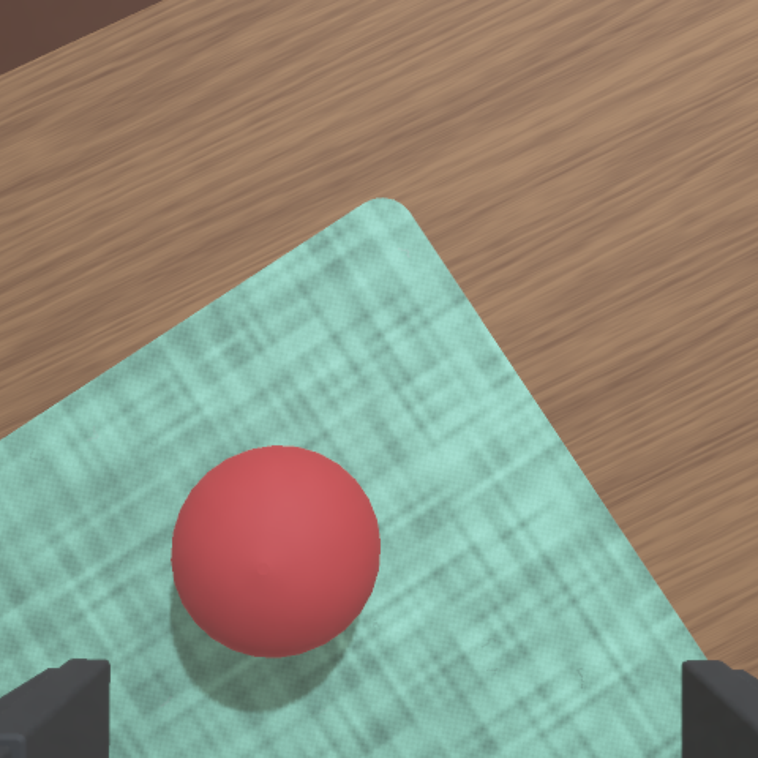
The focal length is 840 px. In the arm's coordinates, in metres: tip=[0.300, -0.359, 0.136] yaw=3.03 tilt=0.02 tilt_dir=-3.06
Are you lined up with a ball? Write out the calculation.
Ball: pixel (275, 551)
Spot straight below the gripper: (387, 548)
Offset right in the image: about -0.032 m
Offset up in the image: about 0.010 m
Image right, in the arm's axes = (cos(yaw), sin(yaw)) = (cos(3.03), sin(3.03)) = (-0.994, 0.111)
Image up, in the arm's axes = (-sin(yaw), cos(yaw)) = (-0.111, -0.994)
Move = offset right * image right + offset up * image up = -0.032 * (-0.994, 0.111) + 0.010 * (-0.111, -0.994) = (0.031, -0.013) m
Target = tip + move = (0.300, -0.359) + (0.031, -0.013) = (0.331, -0.372) m
Length of the move = sqrt(0.031^2 + (-0.013)^2) = 0.034 m
Lined up (within 0.02 m)? 0.034 >= 0.02, so no
